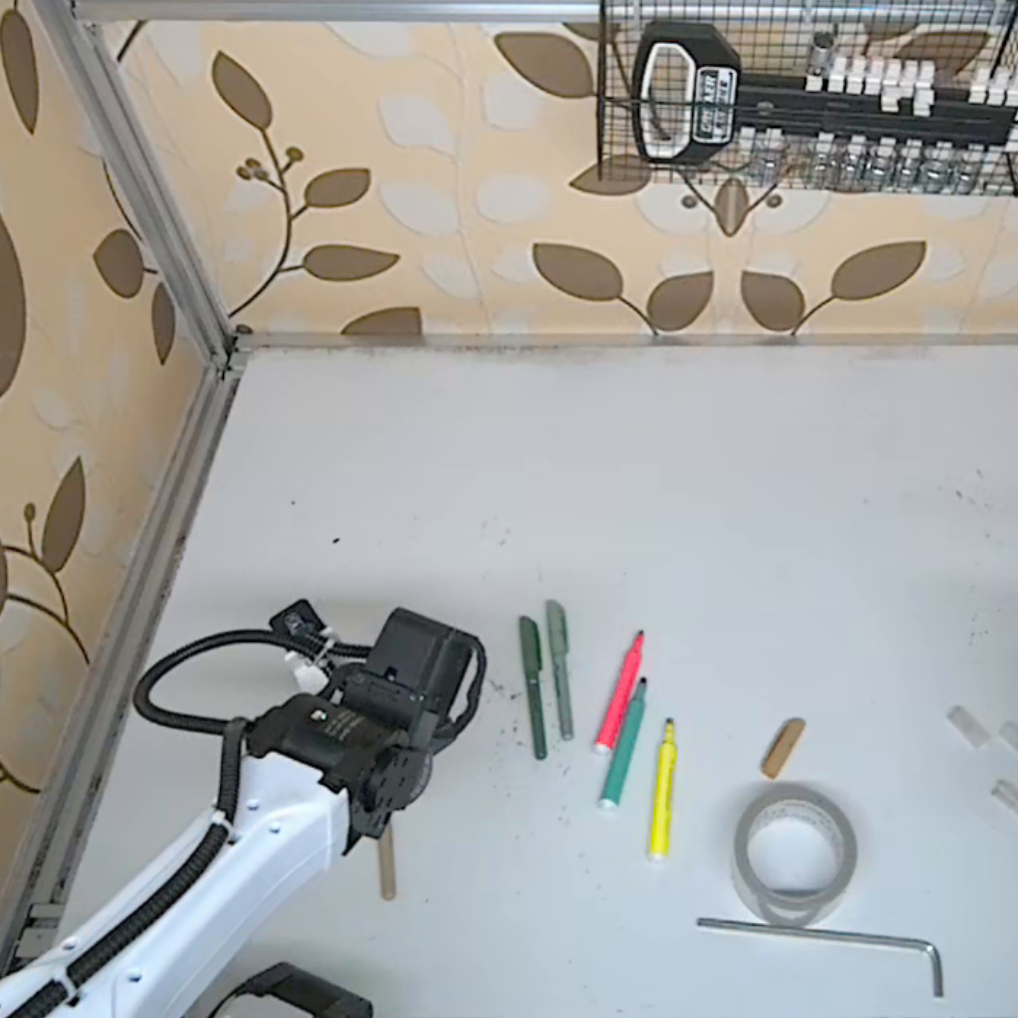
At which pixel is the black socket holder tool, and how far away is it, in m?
(693, 102), 0.852 m
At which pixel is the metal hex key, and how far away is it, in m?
(832, 935), 0.823 m
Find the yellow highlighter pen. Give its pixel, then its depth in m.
(663, 794), 0.890 m
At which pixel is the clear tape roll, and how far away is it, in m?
(797, 852), 0.863 m
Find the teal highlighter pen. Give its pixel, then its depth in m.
(635, 714), 0.938 m
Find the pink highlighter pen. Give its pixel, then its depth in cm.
(610, 725), 92.4 cm
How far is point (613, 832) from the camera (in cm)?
87.9
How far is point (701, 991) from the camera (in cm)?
81.5
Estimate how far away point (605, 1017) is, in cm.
78.7
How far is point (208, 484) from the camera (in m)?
1.12
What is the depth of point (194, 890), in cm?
49.4
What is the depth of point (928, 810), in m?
0.89
